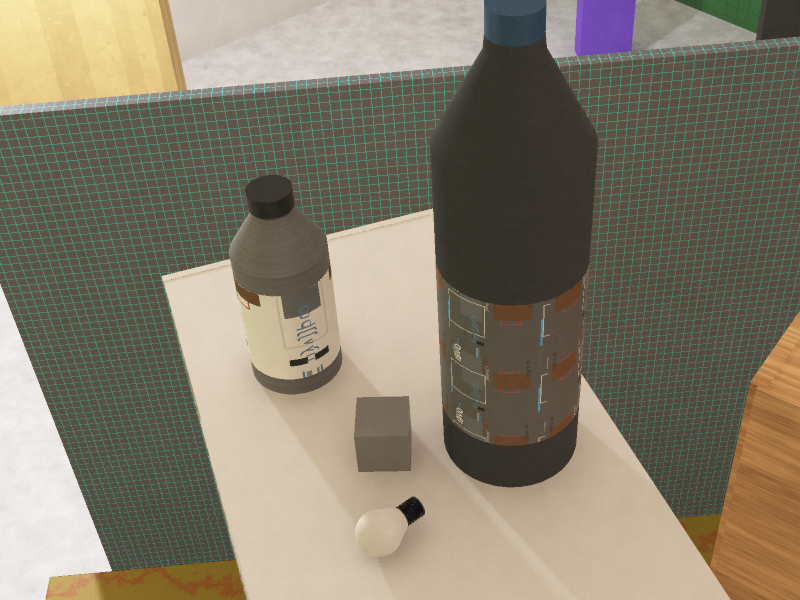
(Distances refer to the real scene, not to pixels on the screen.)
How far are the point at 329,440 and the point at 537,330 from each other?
19.3 cm

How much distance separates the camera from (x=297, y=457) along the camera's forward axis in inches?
28.81

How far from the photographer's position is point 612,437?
0.729 meters

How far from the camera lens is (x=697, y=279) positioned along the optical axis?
58.08 inches

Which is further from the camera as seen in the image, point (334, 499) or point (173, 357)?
point (173, 357)

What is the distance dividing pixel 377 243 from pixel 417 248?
0.110 ft

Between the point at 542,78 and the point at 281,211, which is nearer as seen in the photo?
the point at 542,78

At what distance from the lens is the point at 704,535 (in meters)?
1.442

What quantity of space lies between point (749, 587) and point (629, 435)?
0.781 m

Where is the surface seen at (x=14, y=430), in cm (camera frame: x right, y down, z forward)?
(-95.0, 32.2, 272.6)

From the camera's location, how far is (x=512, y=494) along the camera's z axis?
69.9 centimetres

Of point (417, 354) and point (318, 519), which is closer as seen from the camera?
point (318, 519)

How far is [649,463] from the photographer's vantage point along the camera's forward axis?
1.720 metres

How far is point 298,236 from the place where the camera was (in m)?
0.707

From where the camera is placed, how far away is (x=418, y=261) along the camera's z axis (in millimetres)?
877

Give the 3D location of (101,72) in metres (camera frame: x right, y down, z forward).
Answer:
(-0.676, -0.515, 2.504)

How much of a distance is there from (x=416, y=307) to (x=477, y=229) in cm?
26.8
